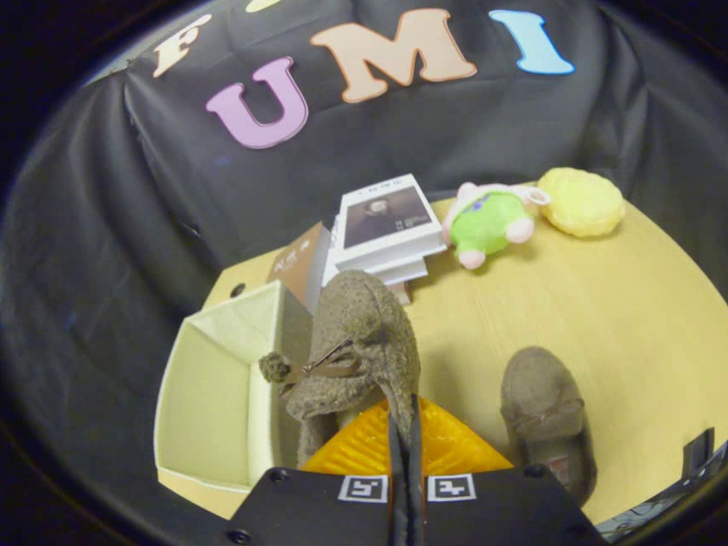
Operator: Is the spot at (205, 234) or is the spot at (473, 440) the farther one from the camera?
Robot: spot at (205, 234)
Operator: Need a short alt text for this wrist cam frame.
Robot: Gripper holding a fuzzy brown shoe over a table
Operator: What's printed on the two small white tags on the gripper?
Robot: Each white tag has a black square marker pattern on it.
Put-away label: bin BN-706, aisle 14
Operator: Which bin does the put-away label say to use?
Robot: The label says to use bin BN-706.
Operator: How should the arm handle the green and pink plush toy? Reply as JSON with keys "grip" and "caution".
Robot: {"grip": "light squeeze around the body", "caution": "don't snag the loop or pull on the limbs"}
Operator: Does the spot at (587, 242) or the pale wooden table at (622, 317) sit farther from the camera?
Robot: spot at (587, 242)
